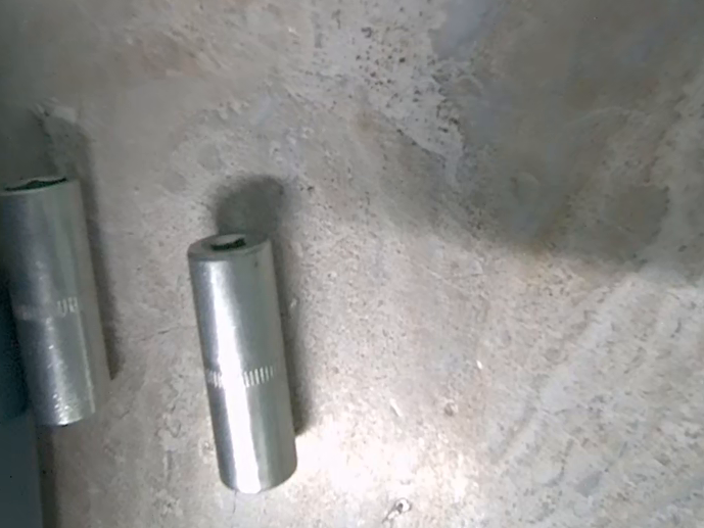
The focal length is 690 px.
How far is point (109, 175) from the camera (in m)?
0.144
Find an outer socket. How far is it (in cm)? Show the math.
Position in the image: (234, 279)
Endpoints: (203, 368), (285, 356)
Apparent size = sqrt((285 - 203)^2 + (368 - 356)^2) = 83 px
Physical size: about 1.6 cm
Distance = focal length * physical size / apparent size = 690 * 1.6 / 83 = 13.3 cm
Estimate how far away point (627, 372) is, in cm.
13.5
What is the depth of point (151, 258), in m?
0.147
